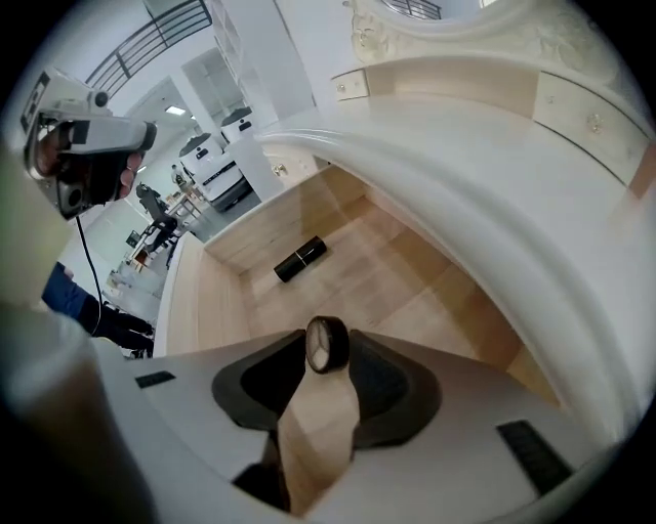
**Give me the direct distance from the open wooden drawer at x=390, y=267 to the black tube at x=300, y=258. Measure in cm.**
11.2cm

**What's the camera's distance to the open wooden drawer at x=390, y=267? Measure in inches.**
Somewhere near 6.8in.

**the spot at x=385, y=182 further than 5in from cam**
Nope.

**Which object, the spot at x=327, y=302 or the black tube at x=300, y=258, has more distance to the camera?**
The black tube at x=300, y=258 is deeper.

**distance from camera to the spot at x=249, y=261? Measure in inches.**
9.1in or so.

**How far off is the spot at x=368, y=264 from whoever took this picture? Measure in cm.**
I'd estimate 18.4cm.

